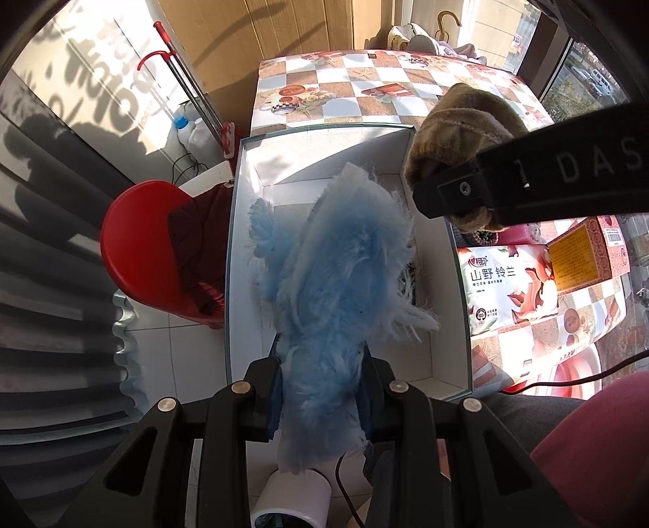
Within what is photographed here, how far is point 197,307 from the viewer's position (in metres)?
0.586

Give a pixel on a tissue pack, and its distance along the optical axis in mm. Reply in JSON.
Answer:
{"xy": [506, 284], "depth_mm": 212}

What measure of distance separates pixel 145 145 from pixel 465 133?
1100mm

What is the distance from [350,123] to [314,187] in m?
0.110

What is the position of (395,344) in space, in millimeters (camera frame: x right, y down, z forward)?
(88, 77, 268)

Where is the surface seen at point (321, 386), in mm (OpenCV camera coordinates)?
(1, 40, 84)

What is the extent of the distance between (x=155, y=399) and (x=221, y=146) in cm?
110.5

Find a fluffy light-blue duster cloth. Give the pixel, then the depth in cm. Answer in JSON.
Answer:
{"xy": [336, 259], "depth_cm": 8.7}

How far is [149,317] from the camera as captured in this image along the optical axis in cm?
91.0

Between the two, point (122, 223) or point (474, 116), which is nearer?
point (474, 116)

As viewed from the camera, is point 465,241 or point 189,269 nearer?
point 465,241

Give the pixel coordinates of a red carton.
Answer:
(587,252)

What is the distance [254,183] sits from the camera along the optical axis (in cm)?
29.7

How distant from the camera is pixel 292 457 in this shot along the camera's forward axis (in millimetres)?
80

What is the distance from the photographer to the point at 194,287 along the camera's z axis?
57.7 centimetres

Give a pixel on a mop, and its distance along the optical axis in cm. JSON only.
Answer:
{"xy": [191, 94], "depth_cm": 58.1}

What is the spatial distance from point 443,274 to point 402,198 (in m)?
0.140

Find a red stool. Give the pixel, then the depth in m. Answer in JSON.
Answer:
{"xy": [138, 252], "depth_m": 0.452}

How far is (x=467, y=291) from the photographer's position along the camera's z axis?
21.9cm

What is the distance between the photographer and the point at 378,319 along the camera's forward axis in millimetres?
93

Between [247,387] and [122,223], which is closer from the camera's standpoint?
[247,387]

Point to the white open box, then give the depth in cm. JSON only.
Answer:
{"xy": [237, 259], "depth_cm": 23.0}

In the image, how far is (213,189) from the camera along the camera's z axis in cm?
62.2
